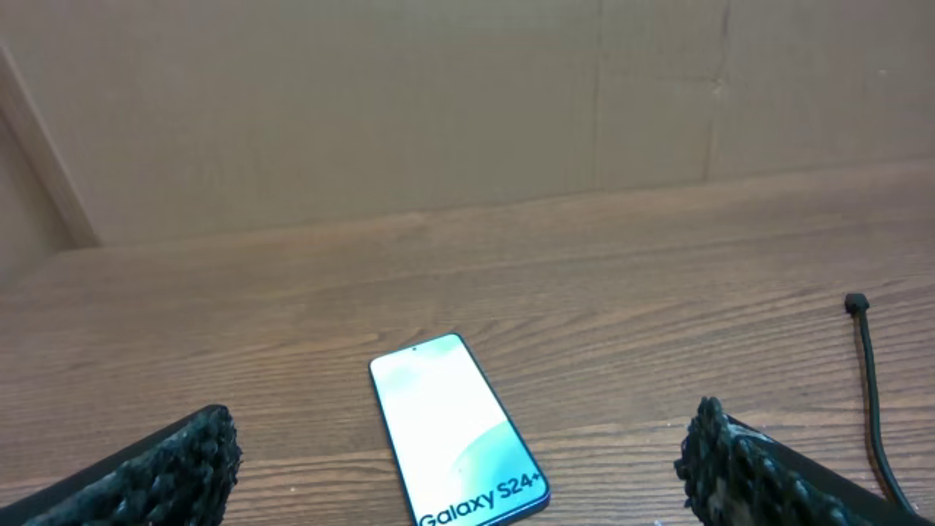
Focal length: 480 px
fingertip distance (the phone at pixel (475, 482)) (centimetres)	19.0
